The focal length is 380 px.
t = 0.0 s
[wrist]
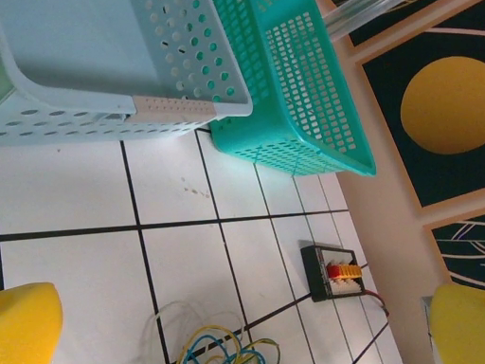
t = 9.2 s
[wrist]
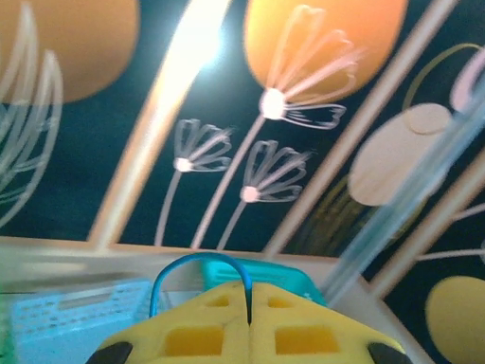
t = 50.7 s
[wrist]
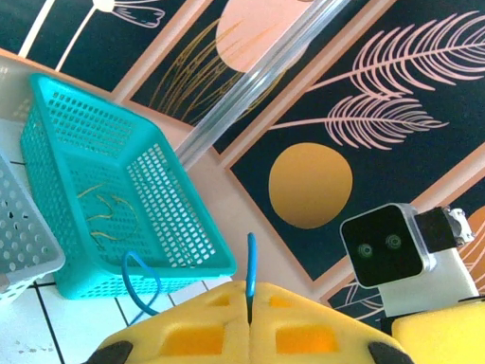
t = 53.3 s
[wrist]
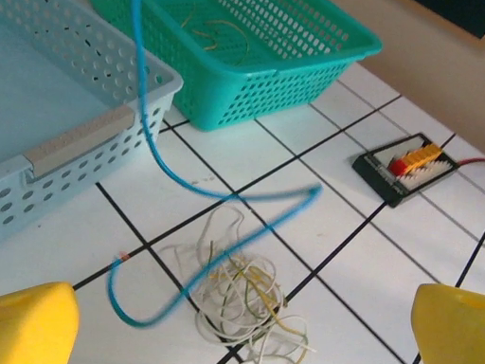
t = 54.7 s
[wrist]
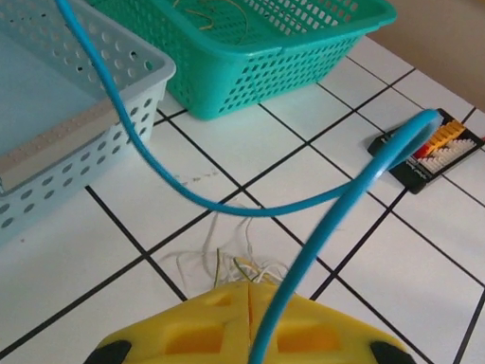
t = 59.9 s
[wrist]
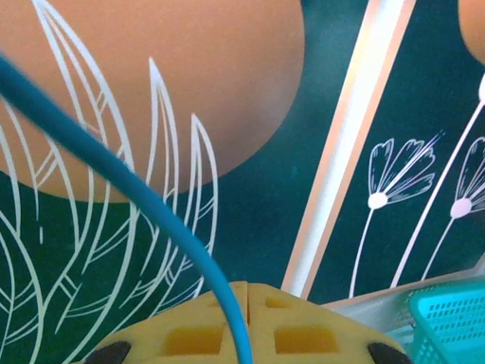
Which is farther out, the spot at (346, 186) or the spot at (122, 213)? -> That's the spot at (346, 186).
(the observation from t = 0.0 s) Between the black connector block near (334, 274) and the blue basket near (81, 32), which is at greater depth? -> The black connector block is farther.
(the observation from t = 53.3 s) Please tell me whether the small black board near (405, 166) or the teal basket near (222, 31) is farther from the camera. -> I think the teal basket.
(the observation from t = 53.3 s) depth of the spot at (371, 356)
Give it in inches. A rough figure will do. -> Its depth is about 11 inches.
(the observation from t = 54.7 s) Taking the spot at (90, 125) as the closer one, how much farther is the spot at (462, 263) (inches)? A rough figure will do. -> The spot at (462, 263) sits 5 inches further back.
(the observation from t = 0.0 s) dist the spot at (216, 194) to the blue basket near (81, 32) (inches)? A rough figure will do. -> That's roughly 7 inches.
